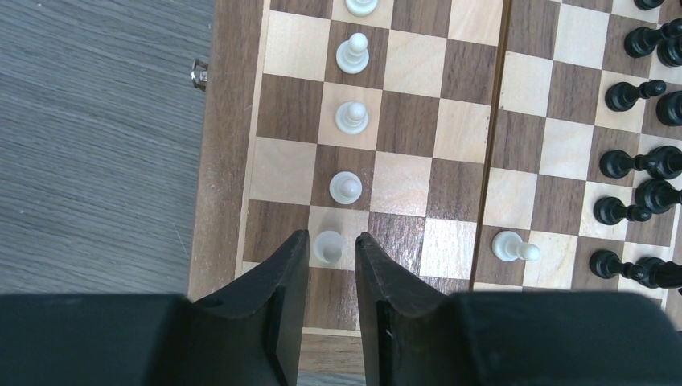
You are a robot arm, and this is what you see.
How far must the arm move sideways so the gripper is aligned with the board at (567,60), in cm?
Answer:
12.8 centimeters right
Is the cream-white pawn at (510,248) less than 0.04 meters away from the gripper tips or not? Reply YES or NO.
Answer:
NO
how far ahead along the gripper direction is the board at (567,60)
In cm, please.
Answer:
~9.3 centimeters
